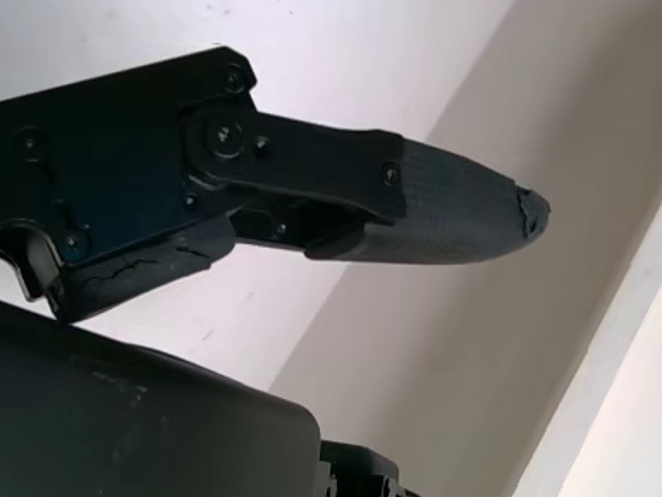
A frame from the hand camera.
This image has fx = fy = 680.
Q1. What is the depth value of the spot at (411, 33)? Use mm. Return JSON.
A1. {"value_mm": 580}

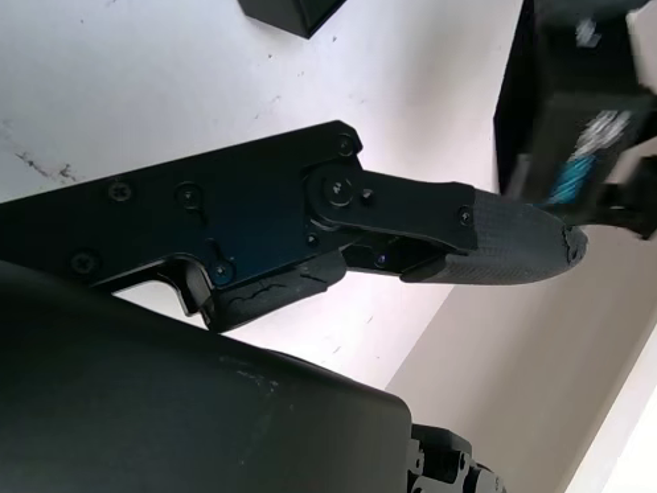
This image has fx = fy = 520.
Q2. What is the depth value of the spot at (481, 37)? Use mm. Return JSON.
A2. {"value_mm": 435}

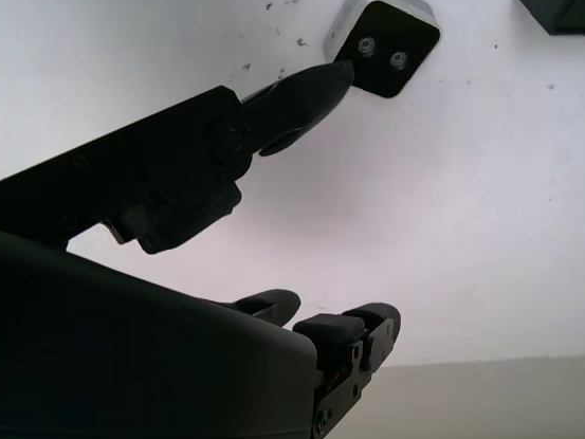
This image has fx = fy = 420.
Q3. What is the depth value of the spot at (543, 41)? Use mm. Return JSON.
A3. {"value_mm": 218}

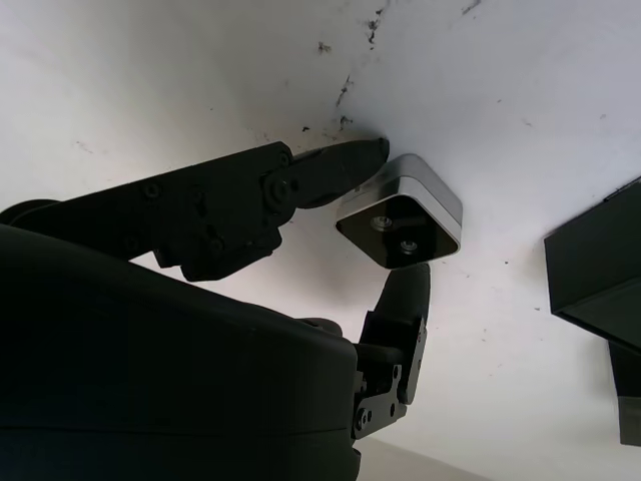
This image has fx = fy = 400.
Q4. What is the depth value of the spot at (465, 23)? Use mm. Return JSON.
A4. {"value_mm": 115}

